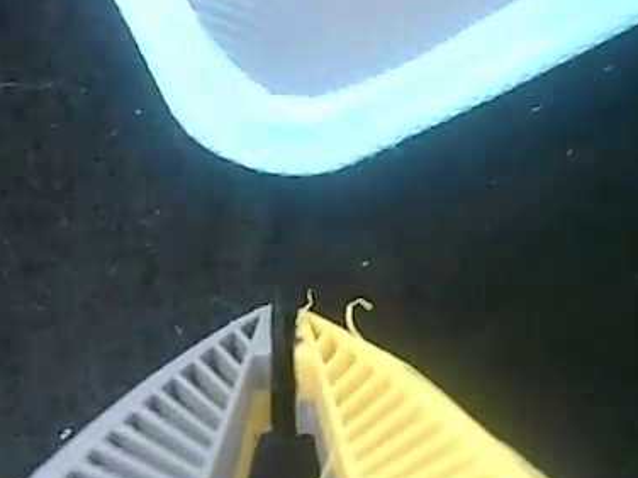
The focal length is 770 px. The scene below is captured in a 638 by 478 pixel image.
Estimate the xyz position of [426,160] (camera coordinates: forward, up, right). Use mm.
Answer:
(140, 14, 20)

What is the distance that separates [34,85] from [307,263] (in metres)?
0.061

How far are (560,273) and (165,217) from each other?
0.072 m

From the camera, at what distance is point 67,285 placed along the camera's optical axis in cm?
14.3

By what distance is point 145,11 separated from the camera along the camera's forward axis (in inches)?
5.18

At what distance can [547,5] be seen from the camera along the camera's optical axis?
127 mm

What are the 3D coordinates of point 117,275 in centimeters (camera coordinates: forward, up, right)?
(14.2, -0.7, -3.6)

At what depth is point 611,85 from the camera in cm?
13.8

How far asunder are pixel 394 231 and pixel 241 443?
0.049 metres

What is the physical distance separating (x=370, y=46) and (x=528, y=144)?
0.034m

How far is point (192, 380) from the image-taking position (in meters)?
0.114

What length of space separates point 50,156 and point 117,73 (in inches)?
0.78

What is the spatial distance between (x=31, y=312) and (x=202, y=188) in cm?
3.8

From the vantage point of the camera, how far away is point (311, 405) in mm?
115

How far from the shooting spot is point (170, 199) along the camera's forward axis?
0.468ft

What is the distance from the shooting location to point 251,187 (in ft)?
0.465

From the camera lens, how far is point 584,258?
0.137 m

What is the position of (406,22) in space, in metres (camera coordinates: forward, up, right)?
(0.141, 0.040, 0.016)
